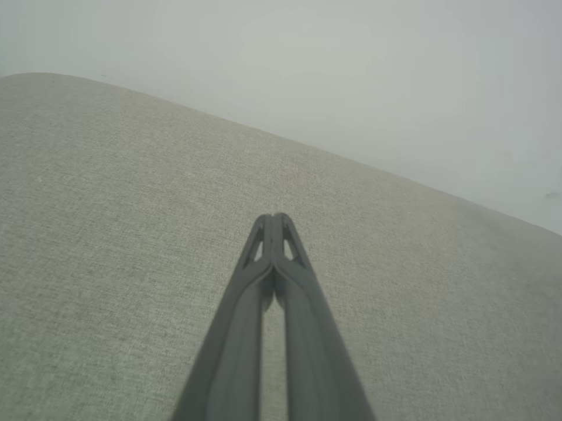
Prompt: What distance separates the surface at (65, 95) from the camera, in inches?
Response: 14.6 in.

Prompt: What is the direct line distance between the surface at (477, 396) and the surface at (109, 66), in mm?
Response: 784 mm.

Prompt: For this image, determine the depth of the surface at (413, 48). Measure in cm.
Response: 53.1 cm.

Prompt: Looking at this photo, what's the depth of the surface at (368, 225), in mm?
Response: 330 mm.

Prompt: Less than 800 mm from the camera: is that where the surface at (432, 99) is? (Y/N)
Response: Y.

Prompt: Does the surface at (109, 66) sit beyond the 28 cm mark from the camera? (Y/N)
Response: Y.

